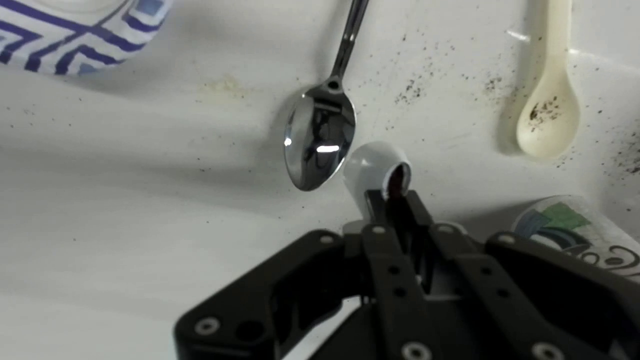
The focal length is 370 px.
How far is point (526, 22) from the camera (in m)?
0.195
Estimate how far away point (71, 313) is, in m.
0.359
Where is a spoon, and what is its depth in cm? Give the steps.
Pixel: (550, 116)
Edges: (540, 157), (570, 23)
Size in pixels = sqrt((570 - 540)**2 + (157 - 23)**2) = 137 px
Real size ~ 7.8 cm
Distance = focal length * real size / size in pixels = 370 * 7.8 / 137 = 21.1 cm
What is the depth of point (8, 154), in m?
0.259
